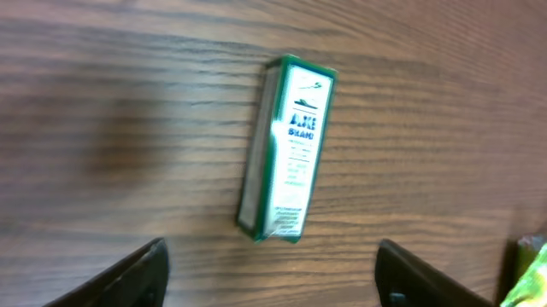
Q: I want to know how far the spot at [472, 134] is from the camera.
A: Its depth is about 24.9 centimetres.
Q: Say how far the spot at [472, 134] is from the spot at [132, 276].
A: Approximately 28.6 centimetres.
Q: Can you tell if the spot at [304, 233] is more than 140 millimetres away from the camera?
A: Yes
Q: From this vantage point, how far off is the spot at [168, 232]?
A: That's 14.2 centimetres.
